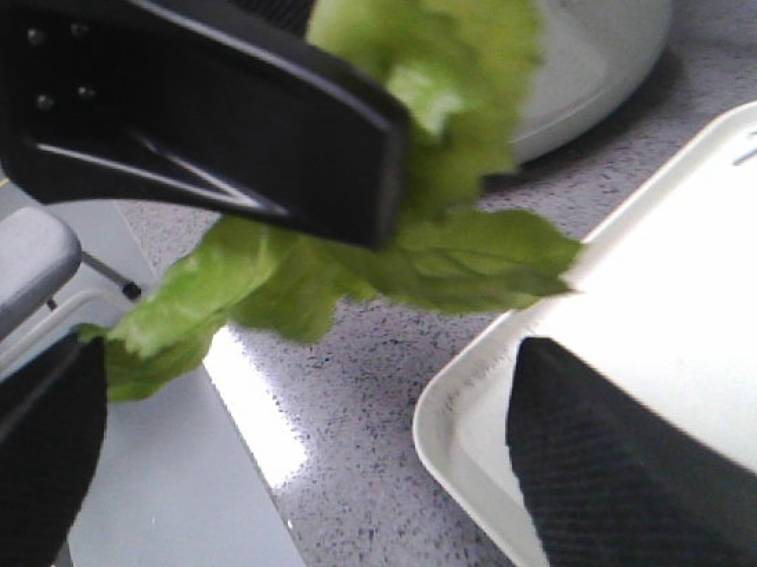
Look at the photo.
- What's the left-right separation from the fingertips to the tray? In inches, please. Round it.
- 6 in right
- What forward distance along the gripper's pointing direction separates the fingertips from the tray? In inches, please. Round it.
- 7 in
